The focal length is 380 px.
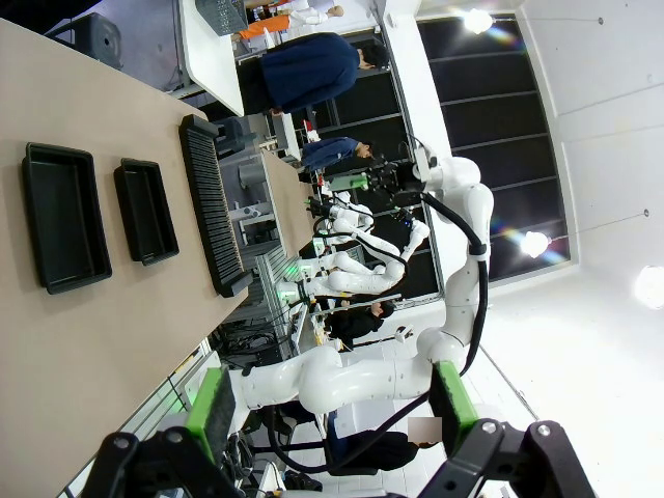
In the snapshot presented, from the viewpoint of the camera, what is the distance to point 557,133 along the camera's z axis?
5221 millimetres

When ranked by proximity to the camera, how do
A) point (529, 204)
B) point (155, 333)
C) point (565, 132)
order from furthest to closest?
point (529, 204) → point (565, 132) → point (155, 333)

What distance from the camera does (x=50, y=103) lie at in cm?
40.3

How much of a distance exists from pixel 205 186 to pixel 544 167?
20.218 ft

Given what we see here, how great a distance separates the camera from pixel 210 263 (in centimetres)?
91.8

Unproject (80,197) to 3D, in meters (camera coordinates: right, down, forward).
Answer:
(-0.374, -0.084, 0.465)

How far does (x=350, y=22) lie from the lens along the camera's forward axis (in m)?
5.164

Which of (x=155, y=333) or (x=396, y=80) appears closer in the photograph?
(x=155, y=333)

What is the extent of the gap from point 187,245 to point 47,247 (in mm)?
439

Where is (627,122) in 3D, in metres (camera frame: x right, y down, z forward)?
(3.890, -1.733, 3.614)

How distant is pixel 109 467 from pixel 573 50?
6.243m

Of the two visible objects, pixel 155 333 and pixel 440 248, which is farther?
pixel 440 248

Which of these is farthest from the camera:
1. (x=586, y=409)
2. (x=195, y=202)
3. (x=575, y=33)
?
(x=575, y=33)

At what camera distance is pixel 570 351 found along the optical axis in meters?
3.683

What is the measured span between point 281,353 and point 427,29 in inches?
220.49

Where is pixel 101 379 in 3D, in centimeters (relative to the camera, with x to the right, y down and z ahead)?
(-32.4, 17.5, 43.7)

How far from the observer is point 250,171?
13.149 ft

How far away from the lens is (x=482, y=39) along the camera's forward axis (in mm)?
5198

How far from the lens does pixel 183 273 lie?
0.774 metres

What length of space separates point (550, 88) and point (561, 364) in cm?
433.4

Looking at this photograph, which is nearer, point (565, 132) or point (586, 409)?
point (586, 409)

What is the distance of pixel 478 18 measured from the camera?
4.904 m

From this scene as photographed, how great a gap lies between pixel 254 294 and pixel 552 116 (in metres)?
5.800
